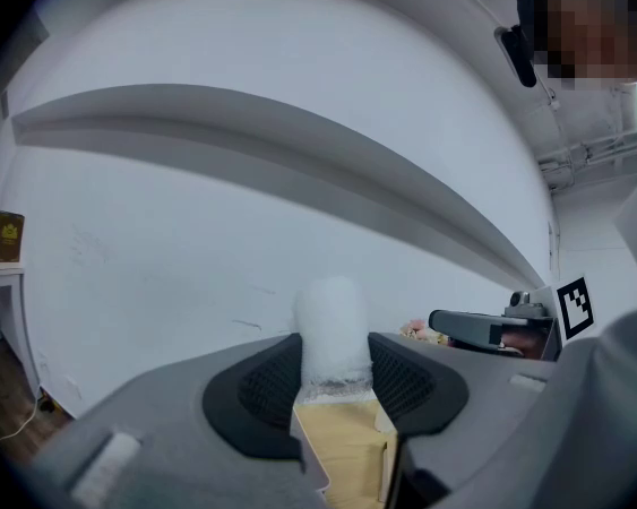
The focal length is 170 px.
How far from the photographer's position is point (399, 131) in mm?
367

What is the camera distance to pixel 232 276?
44.0cm

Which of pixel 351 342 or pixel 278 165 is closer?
pixel 351 342

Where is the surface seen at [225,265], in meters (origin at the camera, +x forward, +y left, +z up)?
(0.438, 0.251, -0.029)

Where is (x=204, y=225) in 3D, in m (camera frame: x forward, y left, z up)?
(0.427, 0.315, 0.078)

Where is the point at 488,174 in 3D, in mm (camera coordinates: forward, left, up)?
(481, -710, 343)

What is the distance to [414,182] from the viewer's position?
457mm

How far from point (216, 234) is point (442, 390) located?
1.697 ft

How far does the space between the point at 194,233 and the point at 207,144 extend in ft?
0.911

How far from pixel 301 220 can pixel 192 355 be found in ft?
1.681

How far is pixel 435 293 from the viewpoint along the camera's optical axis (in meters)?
0.597

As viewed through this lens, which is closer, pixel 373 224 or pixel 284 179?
pixel 284 179

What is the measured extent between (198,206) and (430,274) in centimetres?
82.7

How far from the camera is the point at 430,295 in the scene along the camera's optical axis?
59.0cm

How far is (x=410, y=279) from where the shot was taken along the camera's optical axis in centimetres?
56.8

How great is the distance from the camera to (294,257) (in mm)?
480

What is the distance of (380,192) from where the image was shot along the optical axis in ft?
1.809

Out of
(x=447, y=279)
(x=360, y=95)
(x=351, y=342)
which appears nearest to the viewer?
(x=351, y=342)

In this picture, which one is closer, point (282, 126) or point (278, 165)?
point (282, 126)

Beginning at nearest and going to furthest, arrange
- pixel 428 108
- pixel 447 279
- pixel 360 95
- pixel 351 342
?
pixel 351 342 → pixel 360 95 → pixel 428 108 → pixel 447 279

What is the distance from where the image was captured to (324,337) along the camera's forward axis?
0.312 ft

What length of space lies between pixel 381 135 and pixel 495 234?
702 mm

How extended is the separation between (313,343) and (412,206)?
652 millimetres
